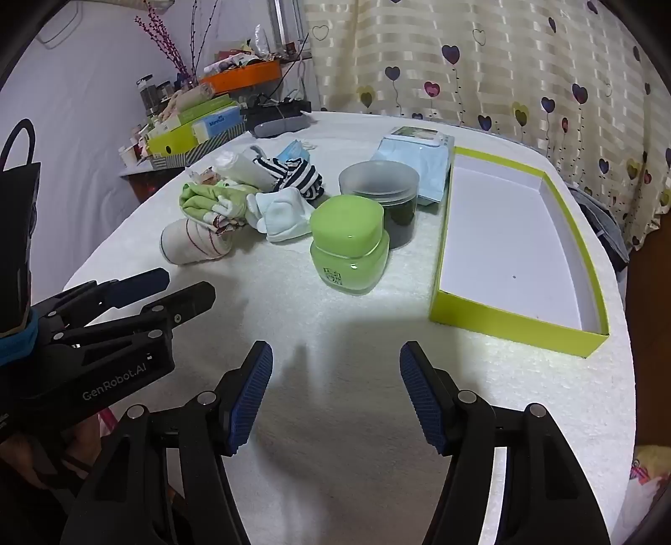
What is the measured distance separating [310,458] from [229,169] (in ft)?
0.86

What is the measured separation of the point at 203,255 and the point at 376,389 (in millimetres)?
196

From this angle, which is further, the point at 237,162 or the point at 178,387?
the point at 237,162

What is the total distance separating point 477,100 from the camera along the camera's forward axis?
49.7 centimetres

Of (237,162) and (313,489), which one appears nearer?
(313,489)

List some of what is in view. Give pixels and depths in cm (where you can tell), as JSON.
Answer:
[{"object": "green jar", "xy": [348, 247], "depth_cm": 16.4}, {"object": "wipes pack", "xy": [415, 164]}, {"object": "black bag", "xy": [17, 235]}, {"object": "black-and-white striped cloth", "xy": [300, 178], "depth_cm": 23.3}, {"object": "frosted lid", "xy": [384, 197], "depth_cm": 18.6}, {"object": "white mitten", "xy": [283, 218], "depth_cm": 21.4}]

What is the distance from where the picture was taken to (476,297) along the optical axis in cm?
18.1

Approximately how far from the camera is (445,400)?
0.234 feet

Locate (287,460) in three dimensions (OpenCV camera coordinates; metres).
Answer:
(-0.027, 0.105, 0.124)

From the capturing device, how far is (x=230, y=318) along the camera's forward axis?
0.644 ft

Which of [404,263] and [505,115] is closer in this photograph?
[404,263]

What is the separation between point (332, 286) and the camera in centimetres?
20.7

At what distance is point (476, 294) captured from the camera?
18.2 cm

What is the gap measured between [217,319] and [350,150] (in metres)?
0.35

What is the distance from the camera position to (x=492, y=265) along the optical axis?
19.9 cm

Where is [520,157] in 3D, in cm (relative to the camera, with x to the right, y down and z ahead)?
(36.9, -24.4, 36.6)

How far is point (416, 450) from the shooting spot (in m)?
0.12

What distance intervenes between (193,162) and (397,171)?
1.826 feet
